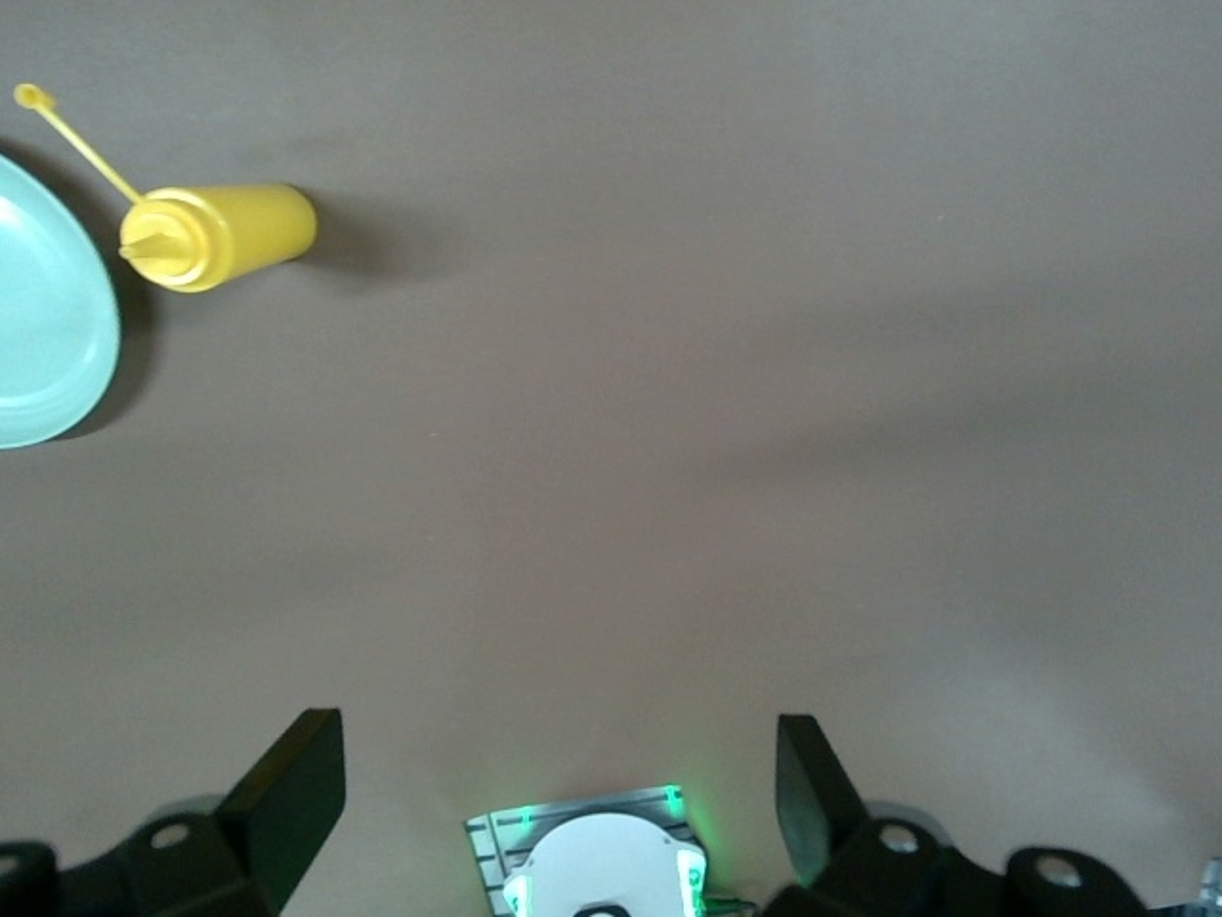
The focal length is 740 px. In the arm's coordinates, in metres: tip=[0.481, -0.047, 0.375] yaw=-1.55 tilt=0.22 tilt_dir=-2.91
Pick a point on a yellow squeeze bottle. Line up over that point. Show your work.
Yellow squeeze bottle: pixel (188, 239)
Spot straight below the gripper: (569, 370)
Error right in the image ≈ -0.172 m
Error up in the image ≈ 0.097 m
Image right, in the arm's axes = (cos(yaw), sin(yaw)) = (cos(-1.55), sin(-1.55)) = (0.021, -1.000)
Image up, in the arm's axes = (-sin(yaw), cos(yaw)) = (1.000, 0.021)
Move = error right × image right + error up × image up = -0.172 × (0.021, -1.000) + 0.097 × (1.000, 0.021) = (0.093, 0.174) m
New position = tip + move = (0.481, -0.047) + (0.093, 0.174) = (0.574, 0.127) m
Distance to move = √(0.093² + 0.174²) = 0.197 m
Lined up before moving (within 0.02 m)? 0.197 ≥ 0.02, so no
